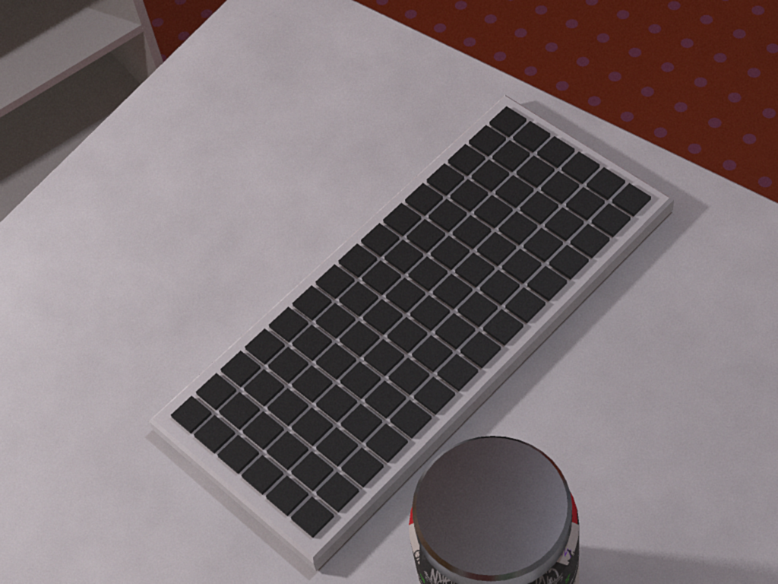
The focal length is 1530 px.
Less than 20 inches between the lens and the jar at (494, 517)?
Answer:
No.
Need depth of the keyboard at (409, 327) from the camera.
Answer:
33.8 inches.
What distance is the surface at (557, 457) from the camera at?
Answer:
32.4 inches.
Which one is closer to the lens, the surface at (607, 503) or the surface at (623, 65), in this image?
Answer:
The surface at (607, 503).
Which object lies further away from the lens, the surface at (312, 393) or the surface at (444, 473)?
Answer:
The surface at (312, 393).
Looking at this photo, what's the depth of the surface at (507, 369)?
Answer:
33.2 inches.
